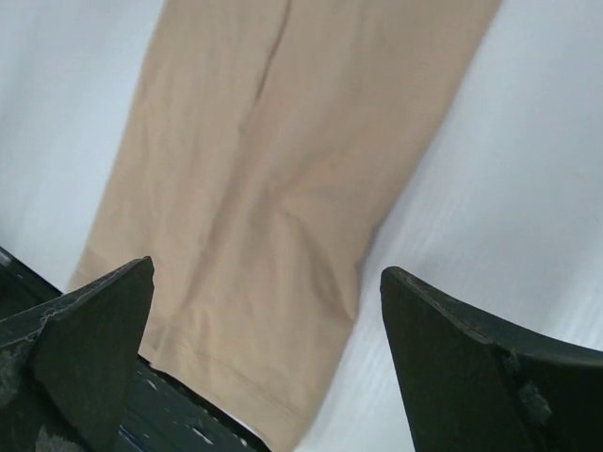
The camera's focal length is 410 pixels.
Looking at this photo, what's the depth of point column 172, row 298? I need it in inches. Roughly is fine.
about 13 in
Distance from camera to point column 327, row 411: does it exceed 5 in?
yep
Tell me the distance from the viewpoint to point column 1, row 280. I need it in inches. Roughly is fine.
about 15 in
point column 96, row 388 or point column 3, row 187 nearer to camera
point column 96, row 388
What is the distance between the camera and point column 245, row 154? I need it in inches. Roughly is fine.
about 12 in
